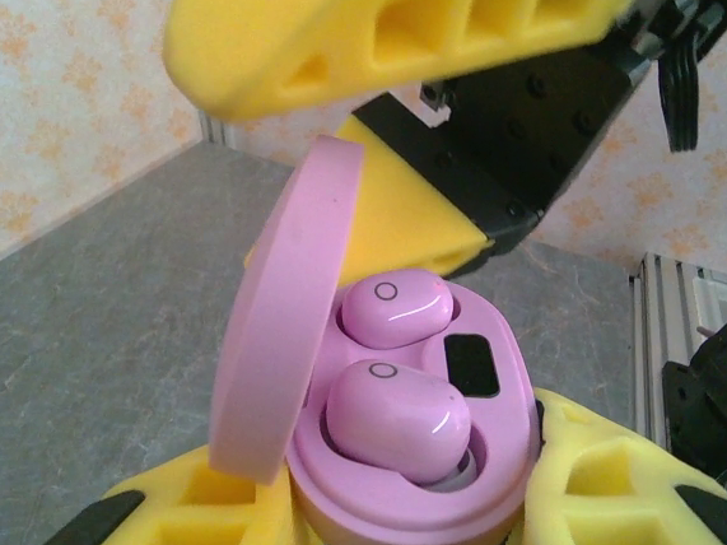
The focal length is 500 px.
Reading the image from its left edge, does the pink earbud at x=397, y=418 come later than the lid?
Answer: Yes
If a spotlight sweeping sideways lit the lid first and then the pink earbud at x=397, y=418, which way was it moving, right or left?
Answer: Right
